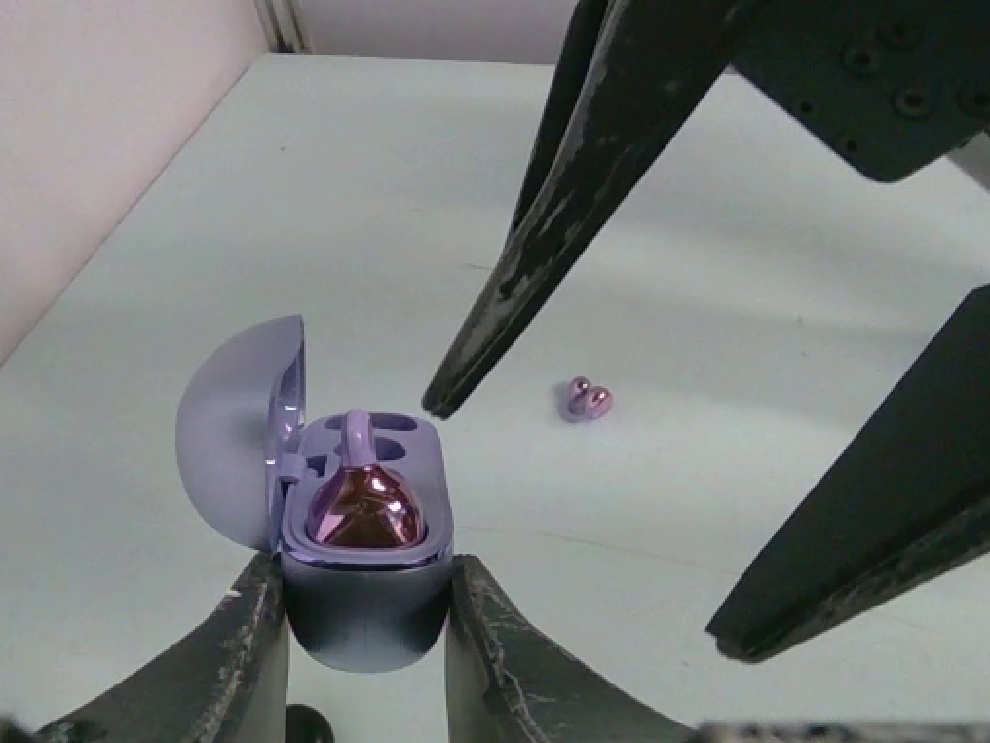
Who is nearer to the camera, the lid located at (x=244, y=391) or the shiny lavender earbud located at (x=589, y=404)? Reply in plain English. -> The lid is the nearer one.
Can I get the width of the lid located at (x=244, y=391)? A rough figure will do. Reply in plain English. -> Close to 0.02 meters.
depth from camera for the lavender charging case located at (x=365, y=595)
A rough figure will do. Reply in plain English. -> Maybe 0.12 meters.
